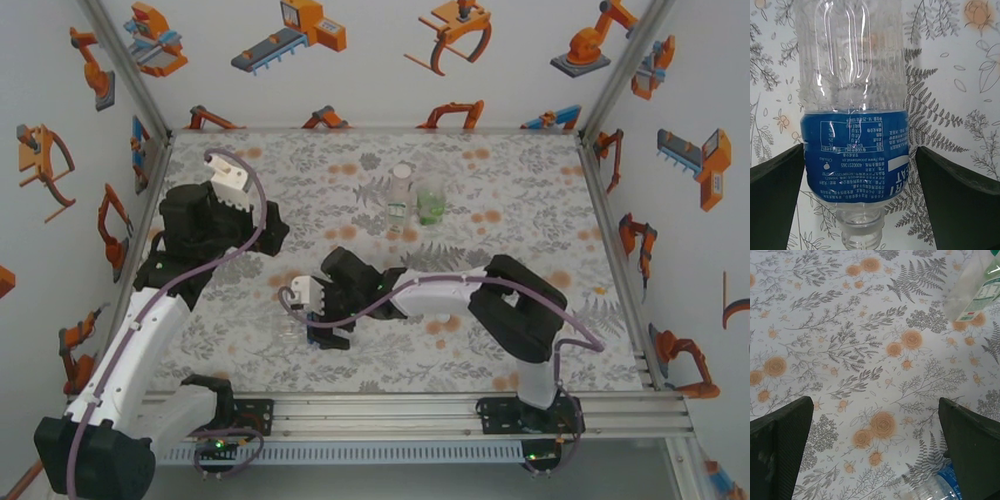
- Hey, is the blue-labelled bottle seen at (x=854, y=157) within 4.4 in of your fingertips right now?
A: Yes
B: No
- A
